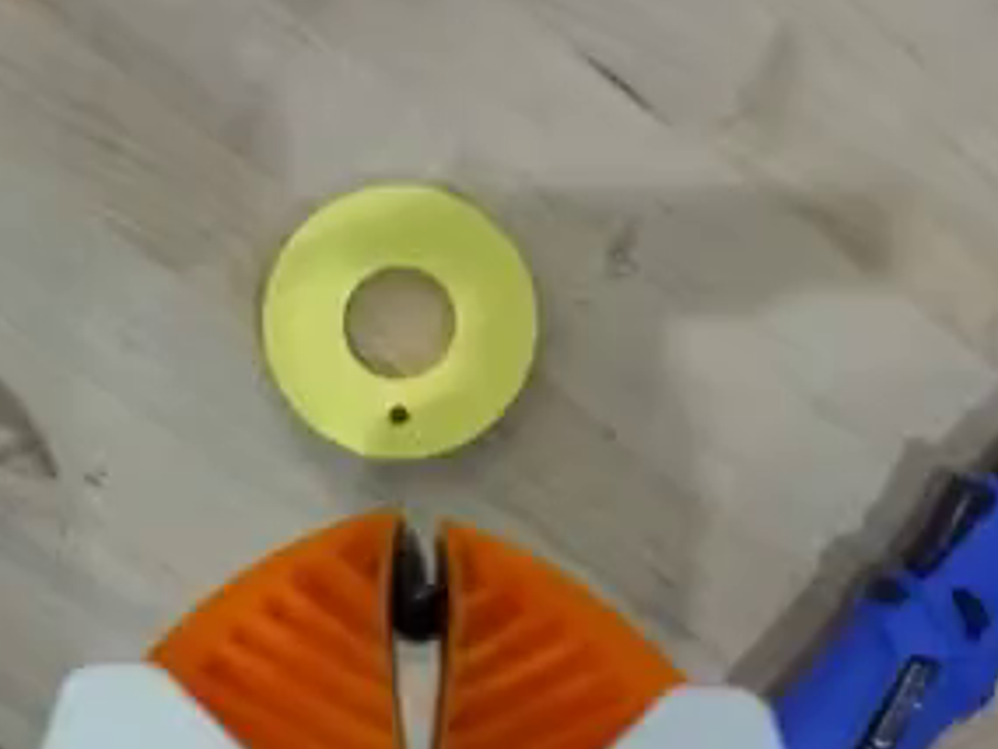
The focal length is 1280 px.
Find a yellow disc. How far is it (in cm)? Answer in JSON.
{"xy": [390, 225], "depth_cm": 40.6}
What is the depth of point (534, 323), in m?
0.411
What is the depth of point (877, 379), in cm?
43.0
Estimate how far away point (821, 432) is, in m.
0.433
